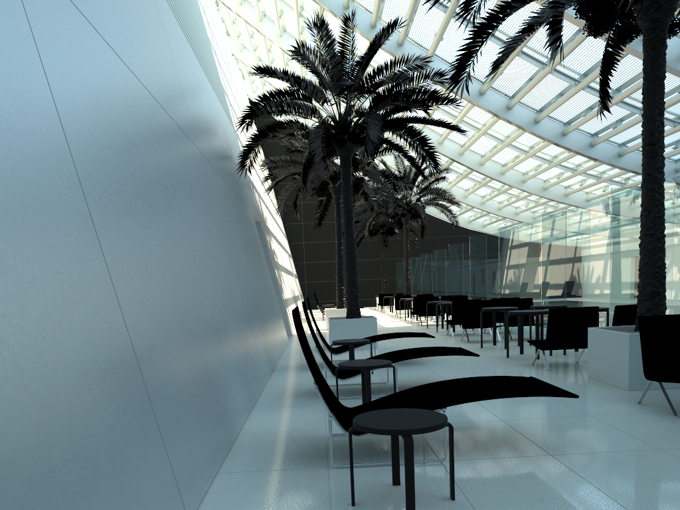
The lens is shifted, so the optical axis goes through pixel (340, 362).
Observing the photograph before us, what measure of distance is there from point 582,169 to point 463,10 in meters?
14.9

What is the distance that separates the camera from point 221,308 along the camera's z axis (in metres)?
6.19

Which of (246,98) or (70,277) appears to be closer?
(70,277)

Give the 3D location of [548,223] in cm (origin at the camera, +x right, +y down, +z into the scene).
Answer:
(427, -285, 1187)

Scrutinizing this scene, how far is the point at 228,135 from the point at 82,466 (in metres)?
12.5

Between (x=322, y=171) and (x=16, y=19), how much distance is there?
317 inches

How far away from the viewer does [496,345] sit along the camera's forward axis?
1166 centimetres

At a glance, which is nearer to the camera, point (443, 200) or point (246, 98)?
point (443, 200)

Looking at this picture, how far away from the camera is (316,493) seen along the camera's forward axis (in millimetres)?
3675

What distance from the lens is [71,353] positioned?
2.39 meters

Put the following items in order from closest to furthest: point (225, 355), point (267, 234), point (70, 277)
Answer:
point (70, 277)
point (225, 355)
point (267, 234)

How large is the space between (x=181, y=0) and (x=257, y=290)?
5732mm

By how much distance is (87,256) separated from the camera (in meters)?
2.85

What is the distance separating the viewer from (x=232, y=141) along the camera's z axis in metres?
13.7

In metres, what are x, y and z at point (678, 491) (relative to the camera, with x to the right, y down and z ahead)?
(2.01, 0.76, 3.45)

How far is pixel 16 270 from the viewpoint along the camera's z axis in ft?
6.99

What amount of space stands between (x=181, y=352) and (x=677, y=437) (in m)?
3.86

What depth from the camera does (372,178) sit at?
16.0 m

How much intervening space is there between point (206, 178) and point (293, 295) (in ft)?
51.9

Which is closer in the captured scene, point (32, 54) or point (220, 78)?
point (32, 54)

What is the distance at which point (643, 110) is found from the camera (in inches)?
265

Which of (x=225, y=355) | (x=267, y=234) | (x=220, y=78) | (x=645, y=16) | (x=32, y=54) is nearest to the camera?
(x=32, y=54)

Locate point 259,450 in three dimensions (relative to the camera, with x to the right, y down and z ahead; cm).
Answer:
(-66, 72, 473)
